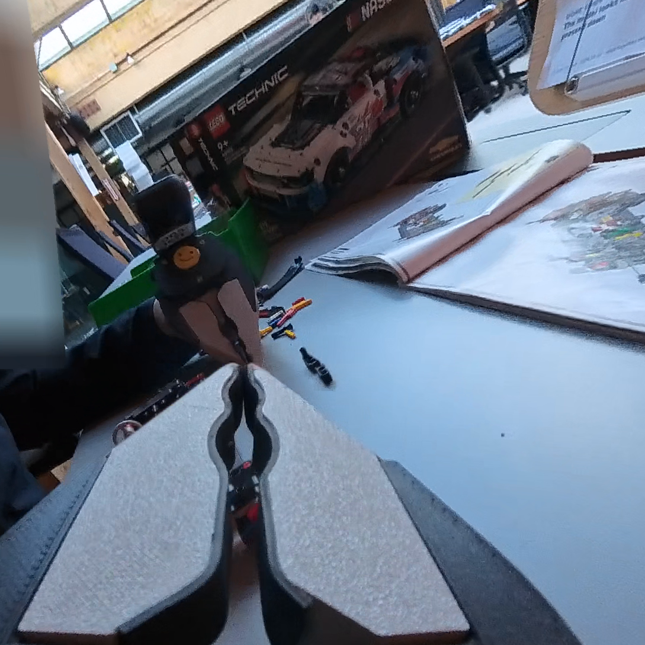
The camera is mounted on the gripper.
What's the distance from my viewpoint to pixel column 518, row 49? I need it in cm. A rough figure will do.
Around 499 cm
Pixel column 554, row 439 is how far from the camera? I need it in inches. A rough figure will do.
Around 9 in
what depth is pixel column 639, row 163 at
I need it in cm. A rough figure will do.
Around 44 cm
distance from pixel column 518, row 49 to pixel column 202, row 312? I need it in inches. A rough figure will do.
Around 210 in
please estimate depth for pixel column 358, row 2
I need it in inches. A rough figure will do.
Around 32 in
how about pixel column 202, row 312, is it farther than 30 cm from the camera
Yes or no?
Yes
